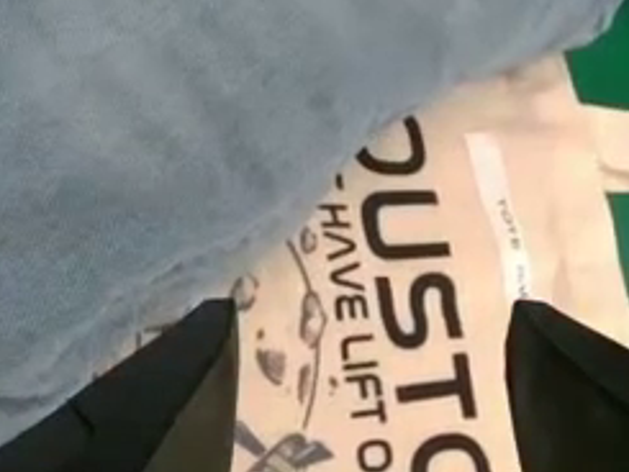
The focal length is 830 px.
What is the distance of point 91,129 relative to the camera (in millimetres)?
197

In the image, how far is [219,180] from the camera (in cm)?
21.2

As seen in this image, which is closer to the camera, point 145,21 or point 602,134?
point 145,21

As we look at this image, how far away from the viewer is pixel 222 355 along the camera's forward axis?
0.296ft

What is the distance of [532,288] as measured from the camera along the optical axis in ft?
0.94

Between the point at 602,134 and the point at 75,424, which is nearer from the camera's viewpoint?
the point at 75,424

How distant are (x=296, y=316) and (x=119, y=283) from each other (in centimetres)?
6.2

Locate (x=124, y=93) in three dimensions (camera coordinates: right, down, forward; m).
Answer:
(-0.047, -0.035, 0.201)

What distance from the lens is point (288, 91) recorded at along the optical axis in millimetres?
223

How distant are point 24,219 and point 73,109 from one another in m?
0.03

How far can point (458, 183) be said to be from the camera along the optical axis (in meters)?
0.28

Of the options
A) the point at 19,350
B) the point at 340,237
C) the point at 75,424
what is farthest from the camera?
the point at 340,237

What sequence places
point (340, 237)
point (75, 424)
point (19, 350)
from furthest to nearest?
point (340, 237) > point (19, 350) > point (75, 424)

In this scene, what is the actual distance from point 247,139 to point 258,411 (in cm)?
7.4

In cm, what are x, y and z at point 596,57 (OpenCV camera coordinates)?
(11.9, -7.6, 35.3)

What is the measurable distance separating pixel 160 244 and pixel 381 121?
77 mm

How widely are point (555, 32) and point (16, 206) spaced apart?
0.19m

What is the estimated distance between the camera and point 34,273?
0.617ft

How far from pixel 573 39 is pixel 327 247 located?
11.9 centimetres

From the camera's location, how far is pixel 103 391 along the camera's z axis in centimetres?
7.8

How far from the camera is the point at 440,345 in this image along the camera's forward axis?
26.4 cm

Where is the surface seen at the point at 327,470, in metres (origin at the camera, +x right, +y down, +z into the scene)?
(0.003, 0.065, 0.235)

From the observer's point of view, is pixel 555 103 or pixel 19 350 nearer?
pixel 19 350
